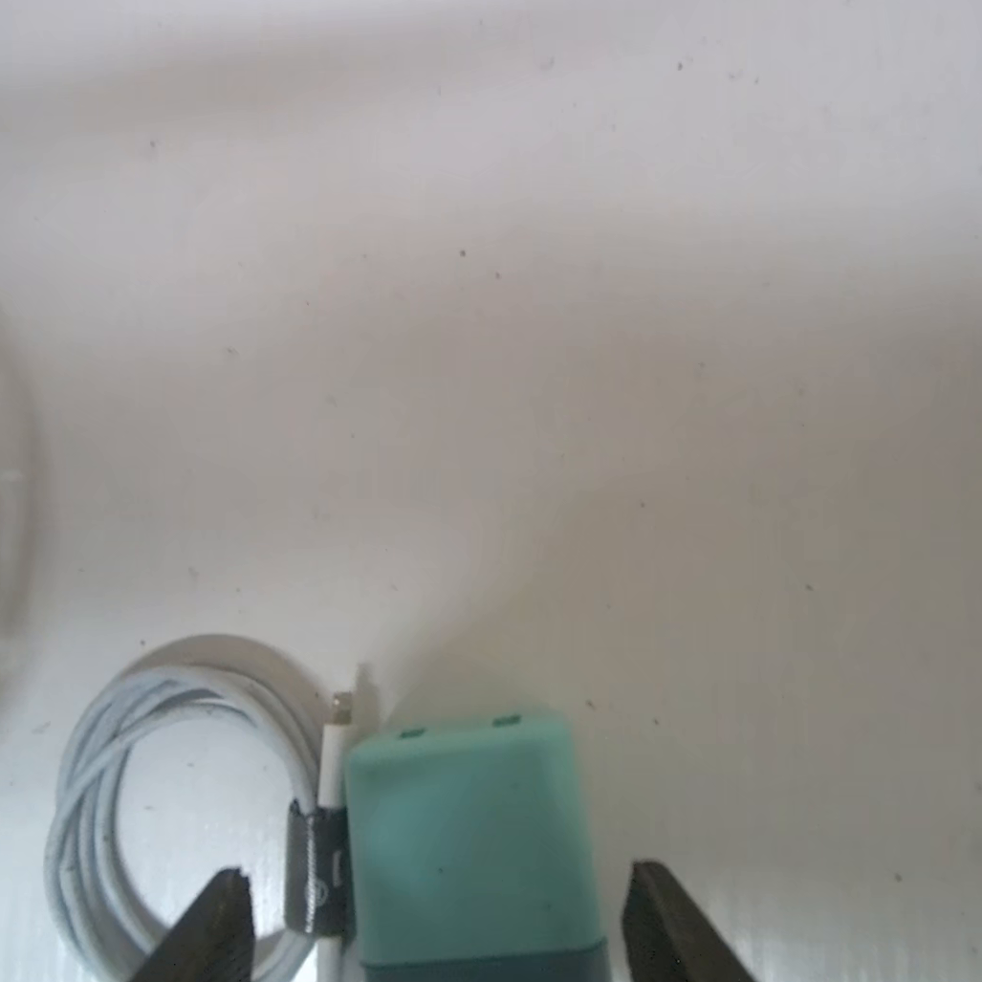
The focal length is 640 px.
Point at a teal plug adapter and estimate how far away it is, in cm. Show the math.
Position in the image: (483, 945)
Opposite edges: (357, 938), (598, 907)
Span in pixels = sqrt((598 - 357)^2 + (938 - 907)^2) = 243 px
Real span ≈ 3.9 cm
Distance from the camera = focal length * real span / span in pixels = 640 * 3.9 / 243 = 10.3 cm
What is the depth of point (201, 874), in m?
0.138
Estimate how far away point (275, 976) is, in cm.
13.1
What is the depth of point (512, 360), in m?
0.139
